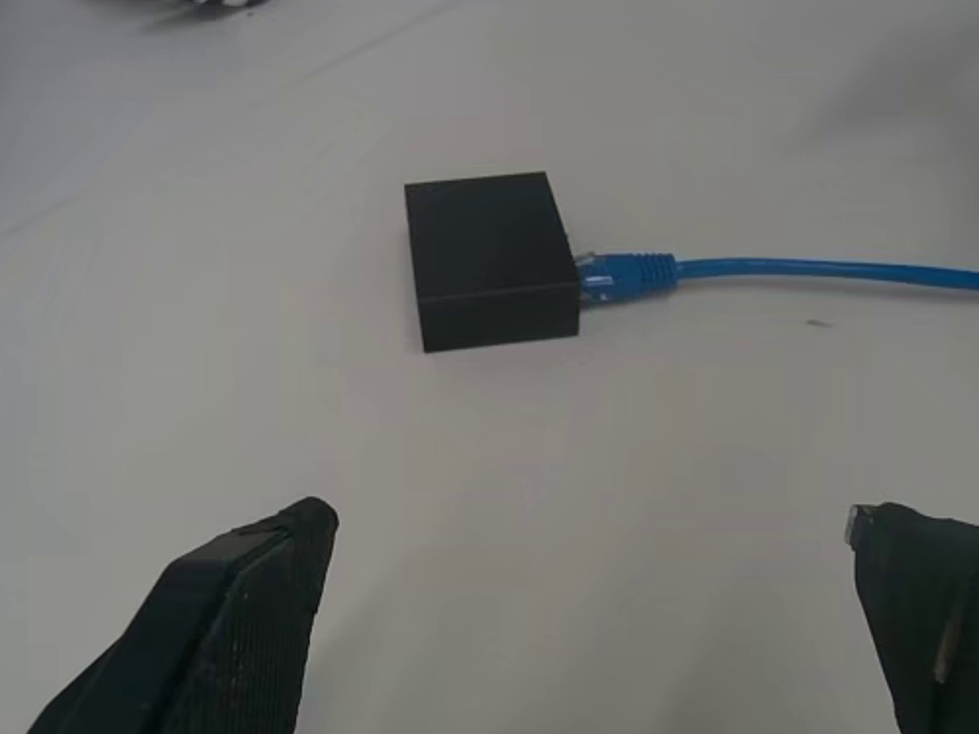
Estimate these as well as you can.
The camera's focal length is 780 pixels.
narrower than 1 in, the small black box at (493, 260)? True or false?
False.
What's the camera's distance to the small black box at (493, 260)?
219 mm.
